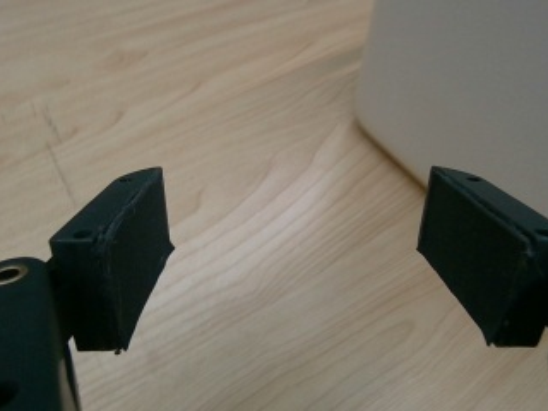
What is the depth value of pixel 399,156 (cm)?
23.7 cm
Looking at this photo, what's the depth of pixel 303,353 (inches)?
7.0 in
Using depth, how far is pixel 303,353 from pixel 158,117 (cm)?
18.8 cm
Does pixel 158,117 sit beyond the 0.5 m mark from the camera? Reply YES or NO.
NO
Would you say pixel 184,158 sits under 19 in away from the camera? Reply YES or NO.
YES
